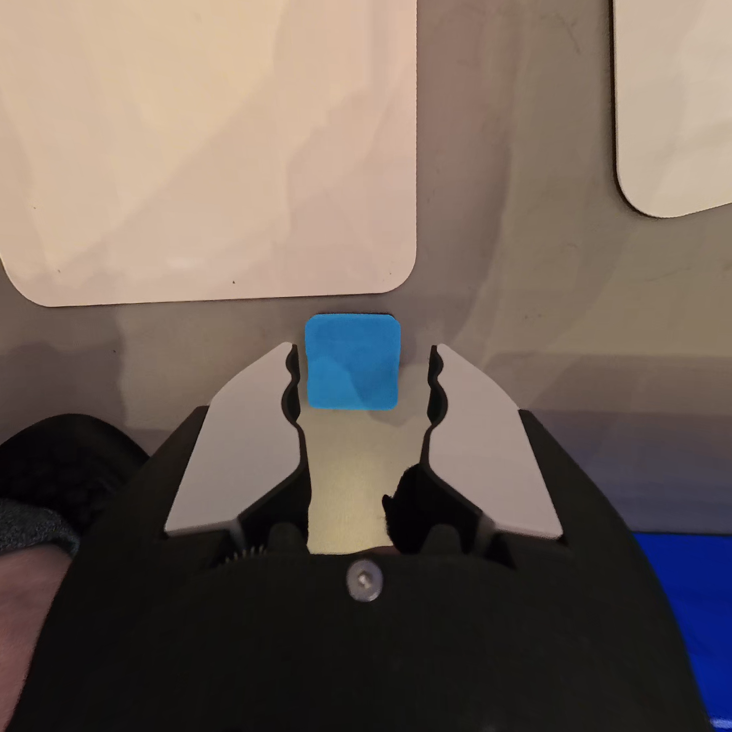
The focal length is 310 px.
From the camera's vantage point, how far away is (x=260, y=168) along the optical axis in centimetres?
15.4

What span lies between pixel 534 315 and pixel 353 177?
0.401ft

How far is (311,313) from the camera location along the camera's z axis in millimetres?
176

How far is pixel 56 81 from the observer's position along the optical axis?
145mm

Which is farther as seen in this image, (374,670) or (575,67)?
(575,67)

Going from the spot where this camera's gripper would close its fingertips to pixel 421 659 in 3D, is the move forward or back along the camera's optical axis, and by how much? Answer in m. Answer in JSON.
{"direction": "back", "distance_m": 0.103}

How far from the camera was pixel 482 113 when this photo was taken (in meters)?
0.146

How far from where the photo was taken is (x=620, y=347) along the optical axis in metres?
0.176

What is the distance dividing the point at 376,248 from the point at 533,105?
0.315ft

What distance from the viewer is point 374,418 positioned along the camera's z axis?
19.3 centimetres

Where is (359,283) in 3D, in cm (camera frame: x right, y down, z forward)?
(-0.4, -4.6, 16.9)

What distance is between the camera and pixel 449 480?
0.231ft

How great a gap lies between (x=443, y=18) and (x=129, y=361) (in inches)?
9.39

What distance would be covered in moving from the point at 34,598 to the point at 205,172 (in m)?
0.258

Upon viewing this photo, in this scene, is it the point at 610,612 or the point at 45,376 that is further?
the point at 45,376

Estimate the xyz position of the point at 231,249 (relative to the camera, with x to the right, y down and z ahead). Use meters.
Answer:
(-0.072, -0.063, 0.166)

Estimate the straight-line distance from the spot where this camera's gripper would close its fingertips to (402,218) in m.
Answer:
0.073

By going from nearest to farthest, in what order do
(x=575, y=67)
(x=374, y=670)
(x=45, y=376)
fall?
(x=374, y=670) < (x=575, y=67) < (x=45, y=376)

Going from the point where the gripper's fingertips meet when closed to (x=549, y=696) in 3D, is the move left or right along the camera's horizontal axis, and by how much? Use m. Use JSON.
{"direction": "right", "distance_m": 0.024}

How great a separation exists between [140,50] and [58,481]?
0.243 metres

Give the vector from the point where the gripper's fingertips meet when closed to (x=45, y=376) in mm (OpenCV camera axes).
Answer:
(-198, 14, 46)

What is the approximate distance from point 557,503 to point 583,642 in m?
0.027

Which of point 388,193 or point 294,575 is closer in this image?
point 294,575

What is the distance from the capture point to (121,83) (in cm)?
14.5

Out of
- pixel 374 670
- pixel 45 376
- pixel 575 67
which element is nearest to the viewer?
pixel 374 670

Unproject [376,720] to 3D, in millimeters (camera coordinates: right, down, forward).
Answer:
(1, 43, 37)

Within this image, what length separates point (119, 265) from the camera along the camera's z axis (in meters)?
0.169
